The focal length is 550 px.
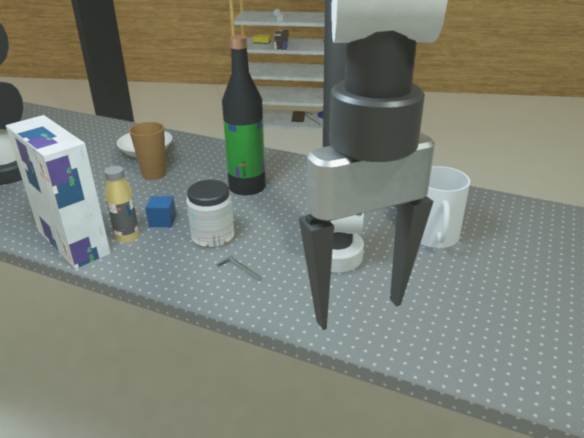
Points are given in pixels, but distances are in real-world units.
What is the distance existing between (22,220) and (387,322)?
2.294 feet

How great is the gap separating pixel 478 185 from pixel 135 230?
203.7cm

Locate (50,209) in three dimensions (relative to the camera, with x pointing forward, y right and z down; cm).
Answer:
(87.2, -38.6, -1.6)

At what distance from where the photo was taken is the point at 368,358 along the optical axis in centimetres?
72.9

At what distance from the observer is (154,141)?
1100mm

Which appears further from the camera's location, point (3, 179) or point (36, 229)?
point (3, 179)

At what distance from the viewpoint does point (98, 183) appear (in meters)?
1.14

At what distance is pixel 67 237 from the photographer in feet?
2.83

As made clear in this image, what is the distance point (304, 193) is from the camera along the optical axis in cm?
110.1

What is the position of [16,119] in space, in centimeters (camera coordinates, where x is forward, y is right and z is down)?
(112.2, -56.6, -20.5)

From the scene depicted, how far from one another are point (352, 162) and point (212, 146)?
0.90 m

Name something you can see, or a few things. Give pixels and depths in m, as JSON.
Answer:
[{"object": "hex key", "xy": [239, 265], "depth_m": 0.894}, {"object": "cup", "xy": [150, 149], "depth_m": 1.105}, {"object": "bottle", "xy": [243, 125], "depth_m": 1.013}]

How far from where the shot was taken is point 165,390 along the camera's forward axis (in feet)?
5.26

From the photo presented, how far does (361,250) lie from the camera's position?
34.78 inches

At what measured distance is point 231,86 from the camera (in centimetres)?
99.4

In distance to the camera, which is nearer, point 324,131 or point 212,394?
point 324,131

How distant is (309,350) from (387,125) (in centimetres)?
42.2

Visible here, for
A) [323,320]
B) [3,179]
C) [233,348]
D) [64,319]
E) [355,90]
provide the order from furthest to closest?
1. [64,319]
2. [233,348]
3. [3,179]
4. [323,320]
5. [355,90]
